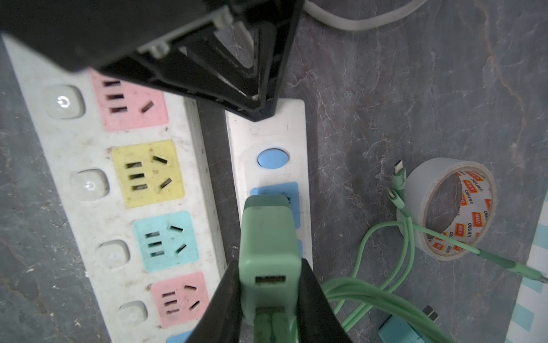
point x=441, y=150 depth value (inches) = 8
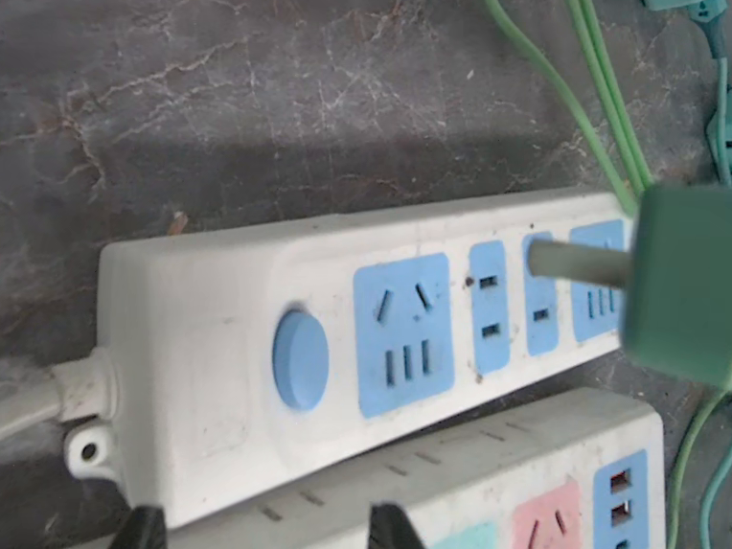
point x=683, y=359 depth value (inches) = 4
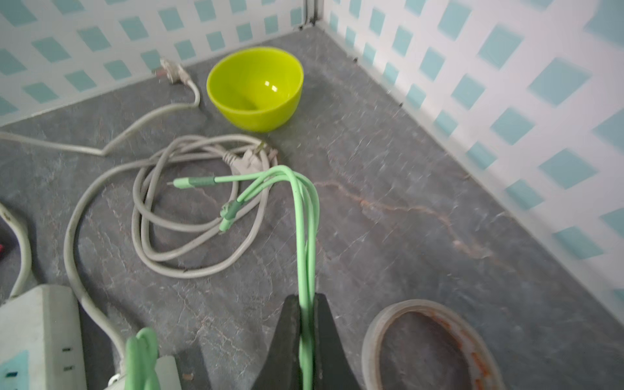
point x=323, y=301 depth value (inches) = 3
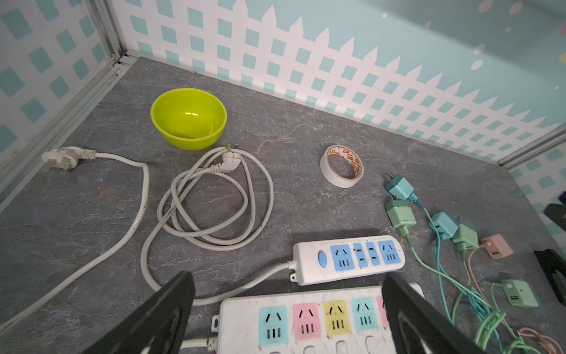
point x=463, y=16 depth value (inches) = 15
